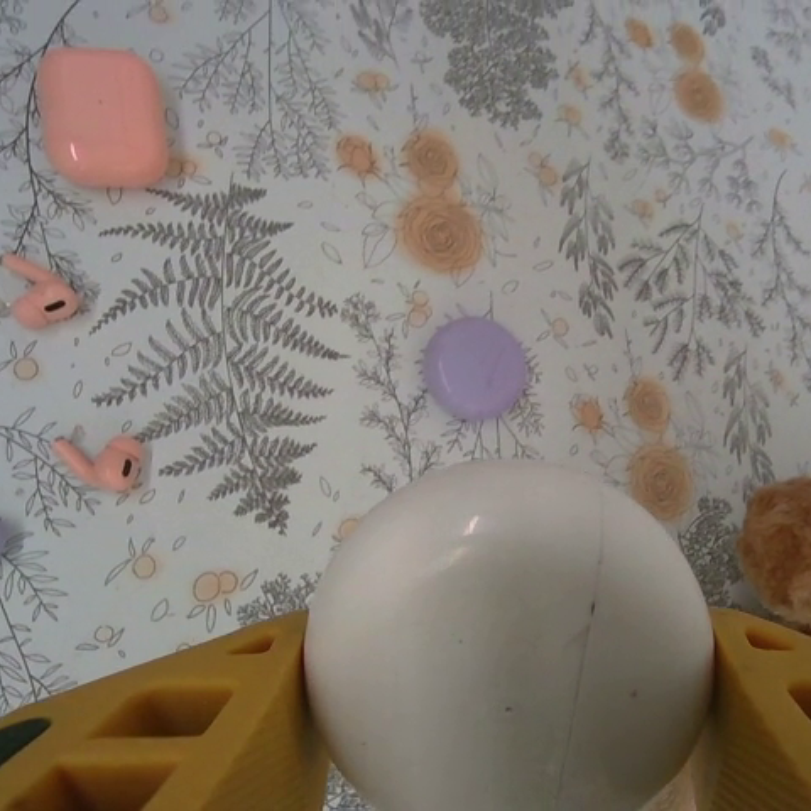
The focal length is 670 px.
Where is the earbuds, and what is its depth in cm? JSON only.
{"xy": [44, 299], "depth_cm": 25.2}
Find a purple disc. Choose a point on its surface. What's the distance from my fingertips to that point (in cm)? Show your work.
Where the fingertips would meet: at (509, 646), depth ≈ 9.4 cm
Purple disc: at (477, 367), depth ≈ 30.8 cm
Forward = object depth − fingertip depth = 30.8 − 9.4 = 21.4 cm
Right of the fingertips ≈ -1.3 cm
Down from the fingertips ≈ -5.1 cm
Distance = √(forward² + right² + down²) = √(21.4² + (-1.3)² + (-5.1)²) = 22.0 cm
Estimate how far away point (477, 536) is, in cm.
7.2
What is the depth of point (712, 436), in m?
0.375
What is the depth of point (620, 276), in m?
0.377
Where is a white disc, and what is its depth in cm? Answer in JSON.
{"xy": [507, 592], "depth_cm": 7.1}
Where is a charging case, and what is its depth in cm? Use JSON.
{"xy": [102, 115], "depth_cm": 27.2}
